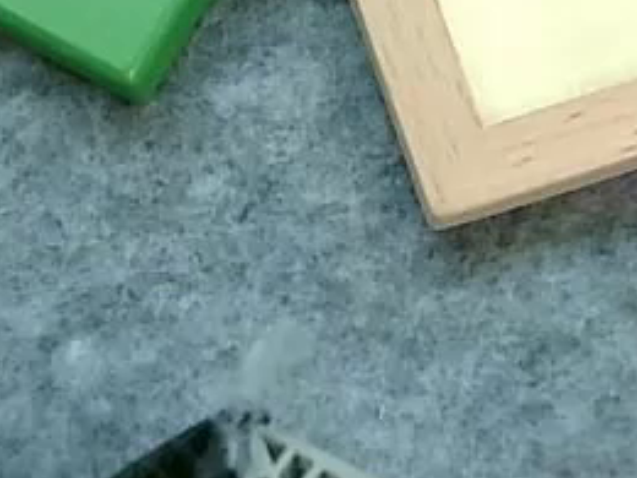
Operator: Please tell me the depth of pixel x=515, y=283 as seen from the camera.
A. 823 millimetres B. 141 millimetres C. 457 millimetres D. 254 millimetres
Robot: B
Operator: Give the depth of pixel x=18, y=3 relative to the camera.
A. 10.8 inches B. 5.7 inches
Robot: B
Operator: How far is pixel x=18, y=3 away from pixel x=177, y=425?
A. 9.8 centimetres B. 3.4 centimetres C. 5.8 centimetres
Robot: C
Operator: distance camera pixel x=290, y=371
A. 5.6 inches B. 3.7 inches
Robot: A
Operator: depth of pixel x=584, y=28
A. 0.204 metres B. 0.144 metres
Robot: B
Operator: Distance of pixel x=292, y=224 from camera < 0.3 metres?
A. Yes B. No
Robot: A
